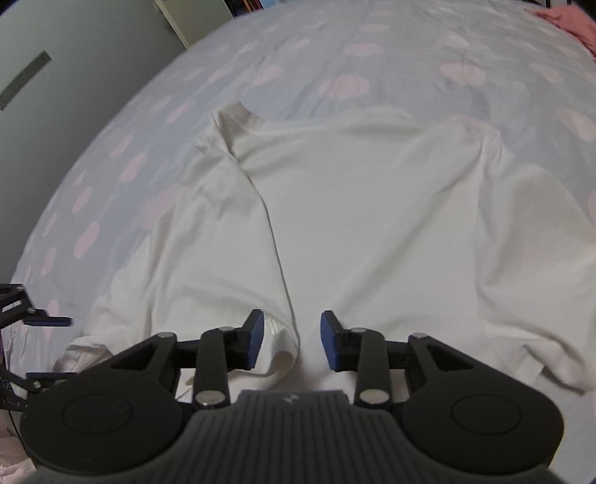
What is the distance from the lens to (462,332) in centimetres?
14.7

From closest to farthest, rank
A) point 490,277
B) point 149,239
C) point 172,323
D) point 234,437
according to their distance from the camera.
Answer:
point 234,437 → point 490,277 → point 172,323 → point 149,239

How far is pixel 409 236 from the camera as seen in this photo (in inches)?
7.52

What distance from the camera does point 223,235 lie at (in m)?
0.25

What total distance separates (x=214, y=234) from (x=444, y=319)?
207 mm

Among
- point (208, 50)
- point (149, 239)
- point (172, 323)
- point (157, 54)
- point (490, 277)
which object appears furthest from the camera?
point (157, 54)

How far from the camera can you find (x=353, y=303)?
7.17 inches

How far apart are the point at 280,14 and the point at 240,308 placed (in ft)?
3.39

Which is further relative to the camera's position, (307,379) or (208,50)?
(208,50)

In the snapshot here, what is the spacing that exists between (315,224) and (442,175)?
11.7cm

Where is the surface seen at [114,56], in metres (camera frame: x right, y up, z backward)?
(-1.141, 1.246, -1.155)

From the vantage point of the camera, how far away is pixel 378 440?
4.4 cm

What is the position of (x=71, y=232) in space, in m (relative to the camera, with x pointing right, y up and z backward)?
(-0.432, 0.040, -0.414)

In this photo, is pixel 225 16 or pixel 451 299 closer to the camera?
pixel 451 299

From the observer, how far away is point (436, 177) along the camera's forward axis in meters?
0.21

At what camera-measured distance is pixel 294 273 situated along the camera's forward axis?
0.682 ft

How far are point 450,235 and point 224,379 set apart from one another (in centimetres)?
18.0

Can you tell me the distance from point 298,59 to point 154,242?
39.7cm

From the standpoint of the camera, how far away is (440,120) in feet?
0.78

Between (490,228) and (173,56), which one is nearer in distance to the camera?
(490,228)

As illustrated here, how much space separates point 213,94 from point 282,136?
267mm

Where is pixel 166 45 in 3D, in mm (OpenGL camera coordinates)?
(-915, 1480, -1436)

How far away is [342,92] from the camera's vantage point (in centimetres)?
31.2
